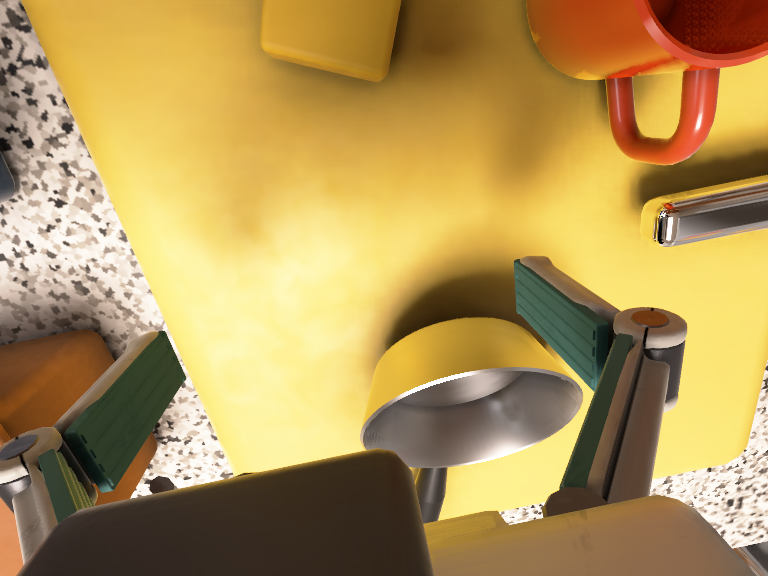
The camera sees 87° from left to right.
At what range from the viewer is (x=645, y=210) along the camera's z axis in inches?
8.24

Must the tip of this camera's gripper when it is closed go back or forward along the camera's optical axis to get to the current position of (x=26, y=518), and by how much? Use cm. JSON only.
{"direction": "back", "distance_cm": 7.7}

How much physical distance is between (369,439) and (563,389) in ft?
0.36

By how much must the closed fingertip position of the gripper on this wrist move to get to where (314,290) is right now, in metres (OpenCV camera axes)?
(-0.025, -0.012, 0.068)

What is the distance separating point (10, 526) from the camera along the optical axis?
0.668 feet

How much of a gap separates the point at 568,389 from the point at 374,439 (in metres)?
0.11

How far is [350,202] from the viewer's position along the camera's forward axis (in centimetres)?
22.1

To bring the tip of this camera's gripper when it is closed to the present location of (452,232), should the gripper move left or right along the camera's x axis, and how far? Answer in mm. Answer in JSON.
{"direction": "right", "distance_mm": 55}

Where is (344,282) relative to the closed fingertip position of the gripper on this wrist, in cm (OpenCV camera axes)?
(-0.7, -1.6, 6.7)

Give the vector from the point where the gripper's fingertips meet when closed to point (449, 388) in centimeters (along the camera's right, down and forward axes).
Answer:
(5.8, 5.1, 8.9)

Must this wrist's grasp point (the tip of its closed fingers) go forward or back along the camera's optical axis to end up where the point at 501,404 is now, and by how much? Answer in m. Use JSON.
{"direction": "forward", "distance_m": 0.096}

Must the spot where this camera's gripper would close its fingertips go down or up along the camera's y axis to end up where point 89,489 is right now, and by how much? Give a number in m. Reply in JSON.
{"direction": "down", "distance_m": 0.046}

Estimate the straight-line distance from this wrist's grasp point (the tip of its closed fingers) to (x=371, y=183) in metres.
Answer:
0.08

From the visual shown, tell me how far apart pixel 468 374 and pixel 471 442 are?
0.11 metres

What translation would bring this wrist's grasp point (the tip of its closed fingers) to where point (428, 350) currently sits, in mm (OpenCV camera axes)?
(37, 17, 25)

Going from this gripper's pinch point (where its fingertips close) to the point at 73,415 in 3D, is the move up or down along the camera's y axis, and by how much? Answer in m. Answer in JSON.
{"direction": "down", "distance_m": 0.024}

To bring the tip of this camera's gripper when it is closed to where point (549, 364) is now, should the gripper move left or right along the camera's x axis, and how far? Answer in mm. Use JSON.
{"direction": "right", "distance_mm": 93}

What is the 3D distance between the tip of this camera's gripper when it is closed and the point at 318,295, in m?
0.07

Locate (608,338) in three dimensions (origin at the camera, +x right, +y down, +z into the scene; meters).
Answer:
(0.067, 0.015, 0.122)

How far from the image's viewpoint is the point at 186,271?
22.8cm
